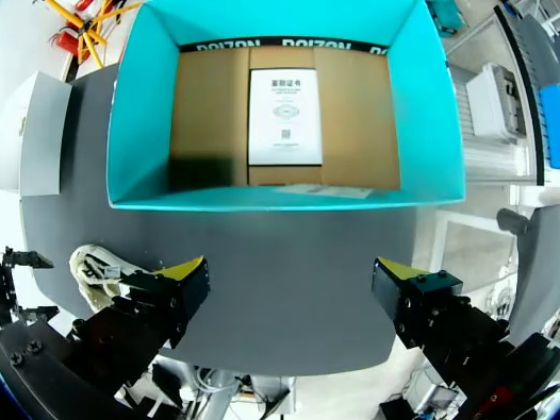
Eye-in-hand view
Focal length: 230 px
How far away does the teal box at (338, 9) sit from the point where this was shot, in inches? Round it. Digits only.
10
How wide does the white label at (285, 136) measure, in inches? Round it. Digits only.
4
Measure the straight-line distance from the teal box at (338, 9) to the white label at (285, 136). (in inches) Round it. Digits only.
9
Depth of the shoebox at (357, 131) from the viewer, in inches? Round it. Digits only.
14
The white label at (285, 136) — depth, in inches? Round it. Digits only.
14
